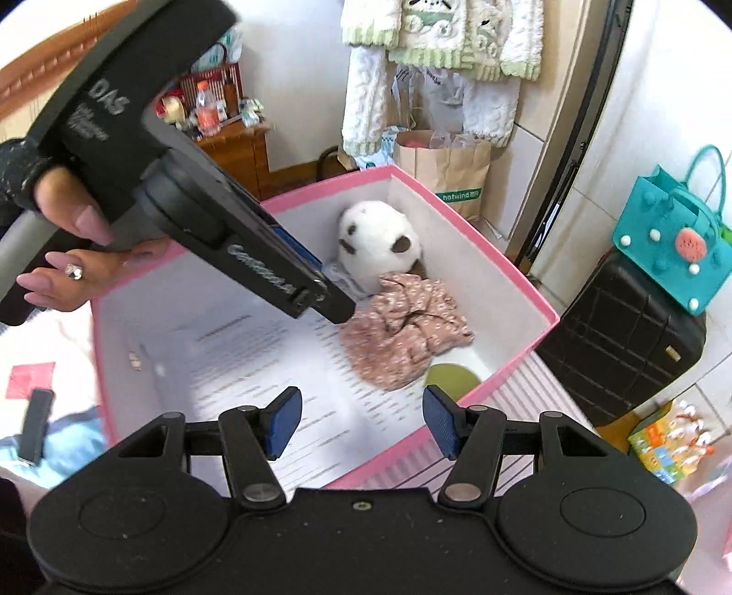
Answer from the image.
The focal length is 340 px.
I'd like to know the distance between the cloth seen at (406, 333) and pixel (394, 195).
13.0 cm.
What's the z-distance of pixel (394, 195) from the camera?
30.5 cm.
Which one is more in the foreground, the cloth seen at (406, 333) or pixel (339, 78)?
The cloth seen at (406, 333).
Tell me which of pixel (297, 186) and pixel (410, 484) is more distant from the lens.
Pixel (297, 186).
